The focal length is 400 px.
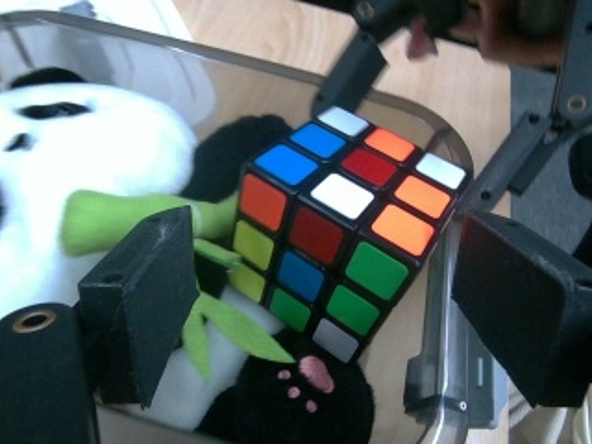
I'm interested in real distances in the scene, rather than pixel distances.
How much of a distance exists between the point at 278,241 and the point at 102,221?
1.99 inches

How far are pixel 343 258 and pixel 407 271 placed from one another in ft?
0.058

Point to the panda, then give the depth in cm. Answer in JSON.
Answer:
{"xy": [36, 185], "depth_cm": 13.8}

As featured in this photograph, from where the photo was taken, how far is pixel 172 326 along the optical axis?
8.3 cm

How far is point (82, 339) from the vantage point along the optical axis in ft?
0.200

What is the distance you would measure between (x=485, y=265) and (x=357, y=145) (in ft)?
0.203

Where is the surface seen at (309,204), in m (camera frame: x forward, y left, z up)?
(0.107, -0.004, 0.005)

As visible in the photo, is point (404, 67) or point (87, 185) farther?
point (404, 67)

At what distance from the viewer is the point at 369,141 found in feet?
0.439

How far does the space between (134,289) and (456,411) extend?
99 mm

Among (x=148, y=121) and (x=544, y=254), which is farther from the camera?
(x=148, y=121)

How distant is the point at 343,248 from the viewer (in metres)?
0.108

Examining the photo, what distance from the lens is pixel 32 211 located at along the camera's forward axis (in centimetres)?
13.6

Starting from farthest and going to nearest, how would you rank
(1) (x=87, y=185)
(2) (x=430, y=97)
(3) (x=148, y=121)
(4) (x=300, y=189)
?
(2) (x=430, y=97) → (3) (x=148, y=121) → (1) (x=87, y=185) → (4) (x=300, y=189)

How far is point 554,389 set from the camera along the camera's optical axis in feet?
0.221

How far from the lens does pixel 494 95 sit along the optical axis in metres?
0.400

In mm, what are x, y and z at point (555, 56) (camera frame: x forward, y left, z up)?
(188, -121, 77)

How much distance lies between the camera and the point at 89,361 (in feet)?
0.197
